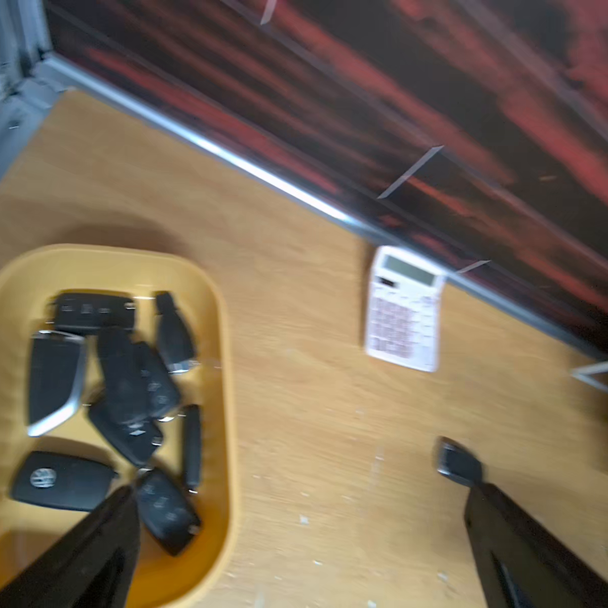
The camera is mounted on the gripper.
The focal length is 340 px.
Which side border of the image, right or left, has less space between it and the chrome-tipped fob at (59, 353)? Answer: left
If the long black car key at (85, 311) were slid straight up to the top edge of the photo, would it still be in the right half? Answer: no
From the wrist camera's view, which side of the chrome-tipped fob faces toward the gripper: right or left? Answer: right
